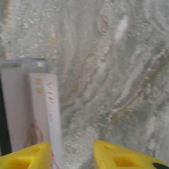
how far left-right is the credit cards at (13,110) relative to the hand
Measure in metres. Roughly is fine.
Left by 0.05 m
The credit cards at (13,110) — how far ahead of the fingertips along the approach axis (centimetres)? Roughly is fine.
3 cm
